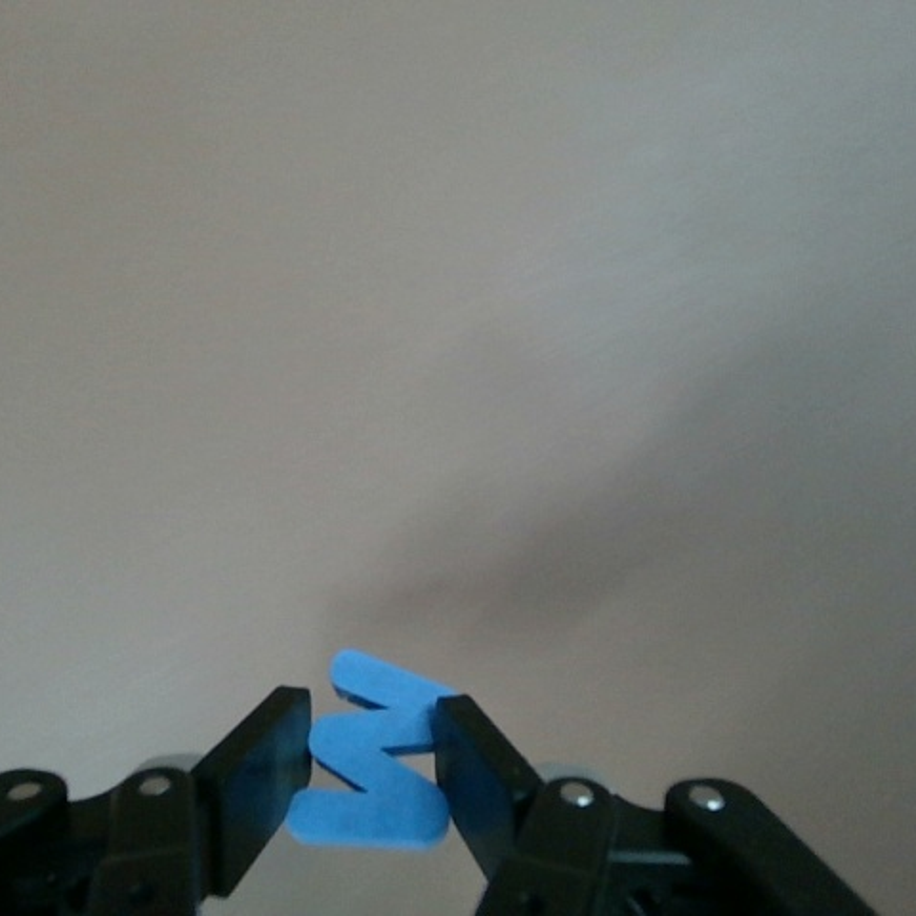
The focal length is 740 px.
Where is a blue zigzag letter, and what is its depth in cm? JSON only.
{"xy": [395, 810], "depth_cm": 13.2}
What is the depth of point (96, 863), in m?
0.103
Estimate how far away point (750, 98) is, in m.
0.252
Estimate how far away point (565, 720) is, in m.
0.226
